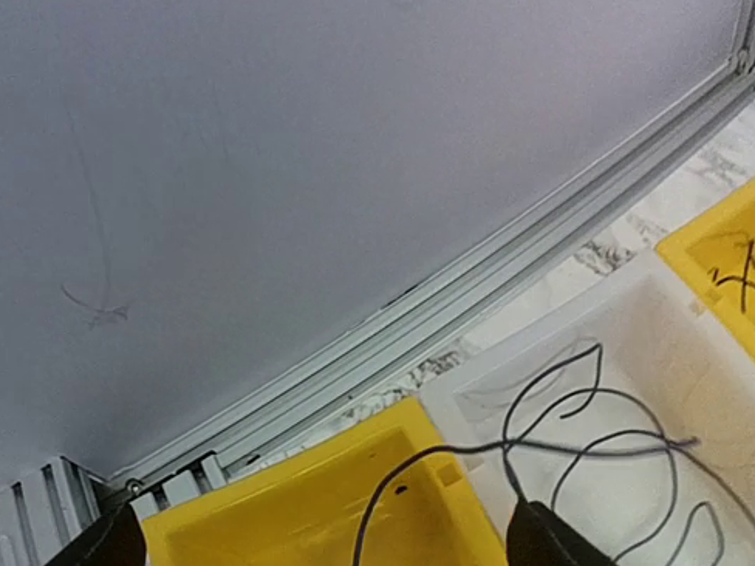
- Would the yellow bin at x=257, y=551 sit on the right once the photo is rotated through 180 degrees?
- Yes
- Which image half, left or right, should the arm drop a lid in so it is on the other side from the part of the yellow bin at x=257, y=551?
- Right
